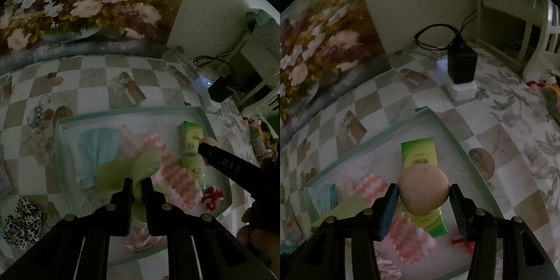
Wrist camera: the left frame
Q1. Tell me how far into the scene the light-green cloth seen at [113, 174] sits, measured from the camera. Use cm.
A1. 15.3 centimetres from the camera.

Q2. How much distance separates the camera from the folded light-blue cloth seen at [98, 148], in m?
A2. 0.168 metres from the camera.

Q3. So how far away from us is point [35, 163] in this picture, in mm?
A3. Approximately 166 millimetres.

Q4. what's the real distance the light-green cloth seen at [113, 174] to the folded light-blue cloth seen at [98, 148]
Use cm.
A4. Best guess: 4.1 centimetres.

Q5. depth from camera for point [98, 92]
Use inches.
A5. About 9.6 inches.

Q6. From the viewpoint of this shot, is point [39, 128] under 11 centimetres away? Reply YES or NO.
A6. NO

